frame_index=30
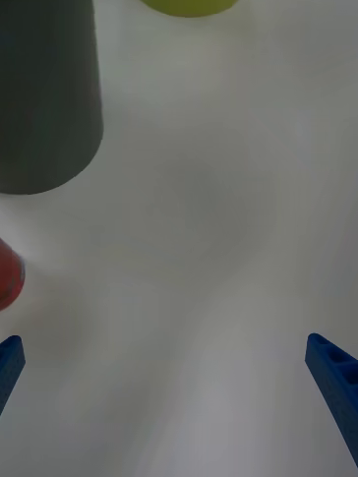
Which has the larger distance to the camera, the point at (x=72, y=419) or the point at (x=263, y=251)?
point at (x=263, y=251)

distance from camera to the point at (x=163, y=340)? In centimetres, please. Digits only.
34.0

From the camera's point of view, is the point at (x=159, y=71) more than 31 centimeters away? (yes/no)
yes

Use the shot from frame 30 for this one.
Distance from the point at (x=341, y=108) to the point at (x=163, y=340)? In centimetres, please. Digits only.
32.9

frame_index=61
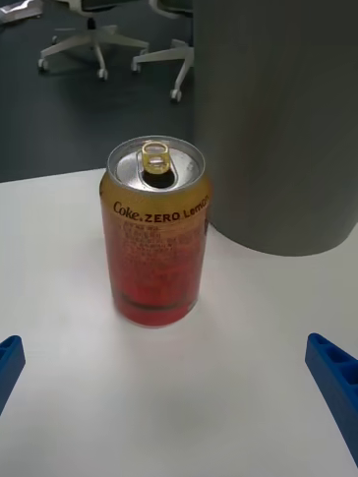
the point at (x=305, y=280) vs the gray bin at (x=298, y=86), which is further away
point at (x=305, y=280)

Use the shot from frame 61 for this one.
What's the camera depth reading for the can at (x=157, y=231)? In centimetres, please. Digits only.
20.7

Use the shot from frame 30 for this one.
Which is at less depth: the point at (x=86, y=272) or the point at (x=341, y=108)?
point at (x=86, y=272)

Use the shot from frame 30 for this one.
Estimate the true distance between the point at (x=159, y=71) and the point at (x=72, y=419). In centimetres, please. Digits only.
37.8

